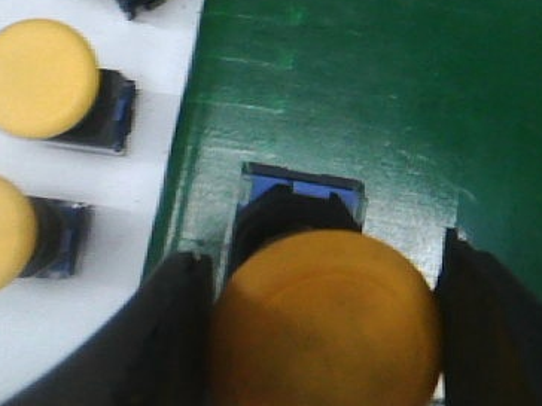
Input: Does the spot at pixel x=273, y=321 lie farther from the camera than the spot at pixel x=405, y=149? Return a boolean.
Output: false
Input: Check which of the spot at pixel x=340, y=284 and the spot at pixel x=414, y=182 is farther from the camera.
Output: the spot at pixel x=414, y=182
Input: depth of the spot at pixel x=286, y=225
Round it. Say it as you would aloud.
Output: six inches
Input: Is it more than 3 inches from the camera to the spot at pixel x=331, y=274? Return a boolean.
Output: true
